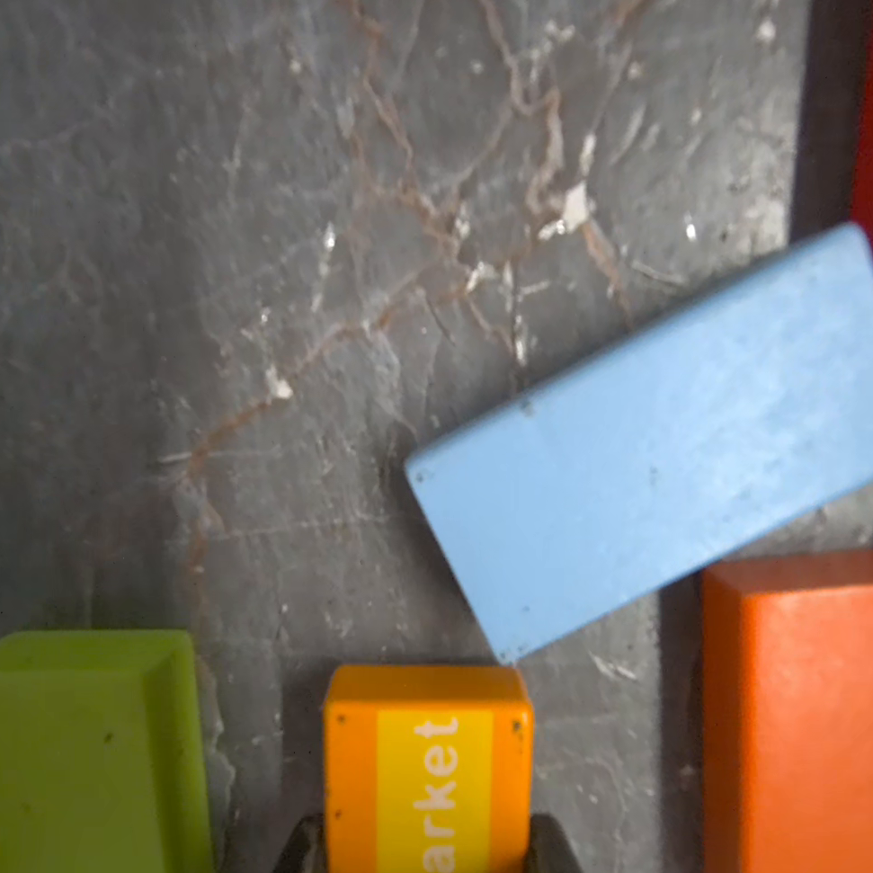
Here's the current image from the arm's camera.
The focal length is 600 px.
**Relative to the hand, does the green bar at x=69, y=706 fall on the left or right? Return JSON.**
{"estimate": "left"}

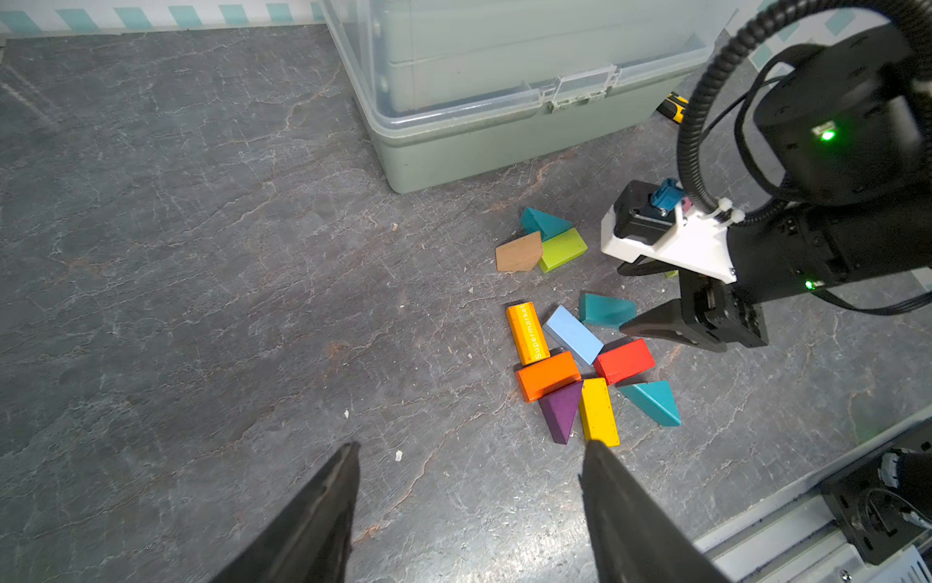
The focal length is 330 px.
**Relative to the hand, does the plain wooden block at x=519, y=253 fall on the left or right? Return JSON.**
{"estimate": "right"}

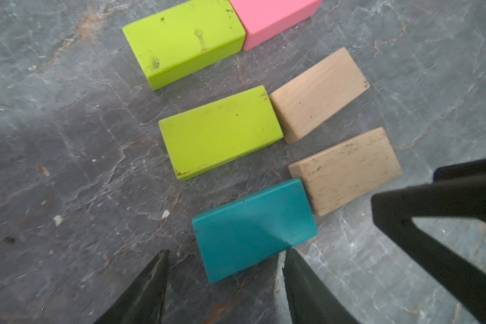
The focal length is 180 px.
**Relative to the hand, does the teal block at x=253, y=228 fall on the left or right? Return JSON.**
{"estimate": "right"}

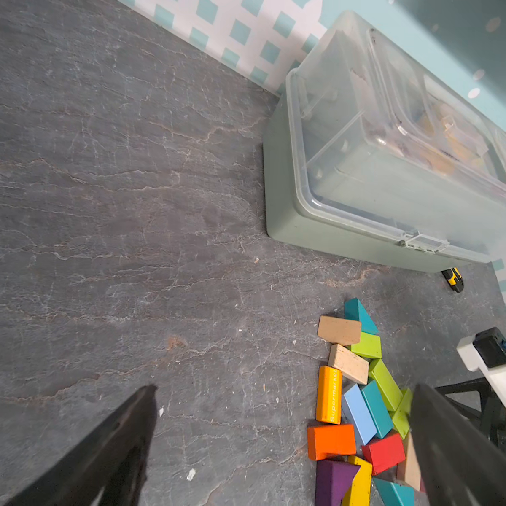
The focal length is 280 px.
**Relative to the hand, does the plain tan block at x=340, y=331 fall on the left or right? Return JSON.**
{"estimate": "right"}

